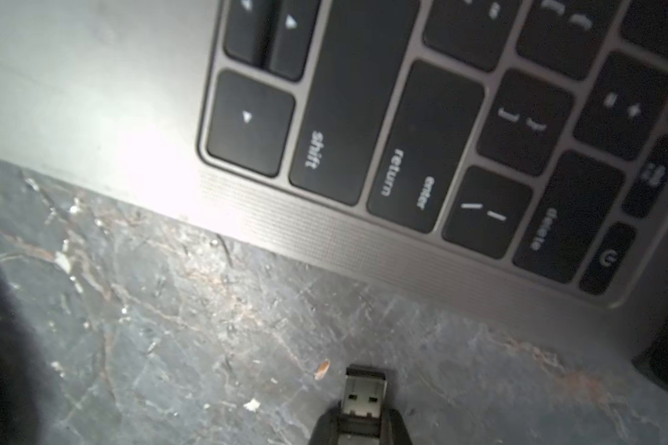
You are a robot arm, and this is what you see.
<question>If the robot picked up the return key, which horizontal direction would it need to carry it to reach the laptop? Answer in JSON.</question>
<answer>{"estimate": "left"}</answer>
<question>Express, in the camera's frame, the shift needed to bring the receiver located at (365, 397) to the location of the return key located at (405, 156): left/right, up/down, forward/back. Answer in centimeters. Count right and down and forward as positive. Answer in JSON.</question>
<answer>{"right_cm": 0.9, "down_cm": -6.0, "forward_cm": -2.2}</answer>
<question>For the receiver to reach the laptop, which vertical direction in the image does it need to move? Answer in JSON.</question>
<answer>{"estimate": "up"}</answer>
